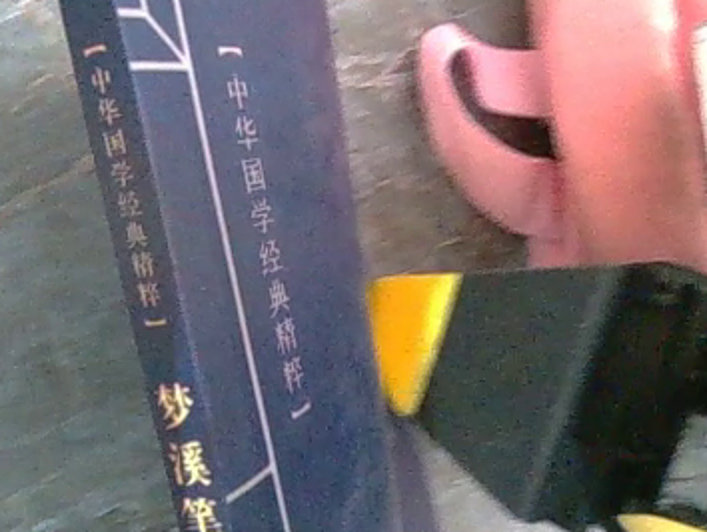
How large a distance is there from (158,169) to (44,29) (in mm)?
101

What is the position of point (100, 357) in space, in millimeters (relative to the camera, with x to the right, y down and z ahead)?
(-53, 19, 169)

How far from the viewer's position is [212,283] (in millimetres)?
93

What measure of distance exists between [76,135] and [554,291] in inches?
4.19

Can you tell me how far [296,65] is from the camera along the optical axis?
0.391 feet

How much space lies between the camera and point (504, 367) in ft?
0.56

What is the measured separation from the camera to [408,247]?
0.23 meters

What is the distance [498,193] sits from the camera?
0.780ft

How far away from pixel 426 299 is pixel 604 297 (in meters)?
0.04

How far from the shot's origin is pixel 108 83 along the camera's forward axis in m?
0.08

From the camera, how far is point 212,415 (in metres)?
0.09

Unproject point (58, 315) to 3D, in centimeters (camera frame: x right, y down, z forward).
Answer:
(-6.0, 1.0, 16.4)

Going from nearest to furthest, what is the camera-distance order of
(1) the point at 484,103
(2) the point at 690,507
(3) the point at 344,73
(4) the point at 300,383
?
(4) the point at 300,383, (2) the point at 690,507, (3) the point at 344,73, (1) the point at 484,103

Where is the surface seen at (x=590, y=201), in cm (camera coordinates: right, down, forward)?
(7.3, -2.0, 23.8)

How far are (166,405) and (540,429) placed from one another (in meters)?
0.10

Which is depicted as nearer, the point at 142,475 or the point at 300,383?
the point at 300,383

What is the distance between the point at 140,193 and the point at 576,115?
18.4cm

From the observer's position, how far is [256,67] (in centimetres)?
10.7

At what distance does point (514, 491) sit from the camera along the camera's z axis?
0.548ft

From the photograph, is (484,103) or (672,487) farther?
(484,103)

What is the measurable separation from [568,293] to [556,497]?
0.04 m

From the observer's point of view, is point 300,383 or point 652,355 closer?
point 300,383

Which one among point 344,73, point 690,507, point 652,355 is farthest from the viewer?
point 344,73
